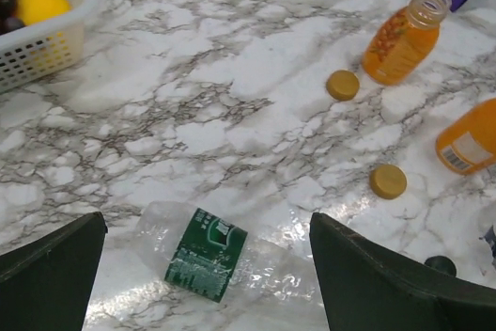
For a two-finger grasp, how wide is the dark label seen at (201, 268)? 5.3 cm
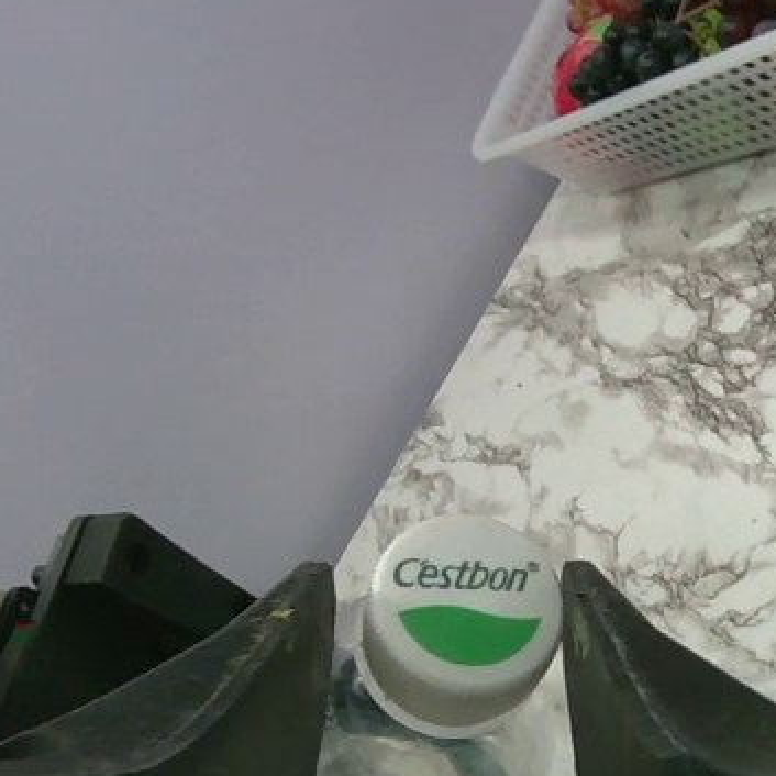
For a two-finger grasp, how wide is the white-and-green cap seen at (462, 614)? 3.1 cm
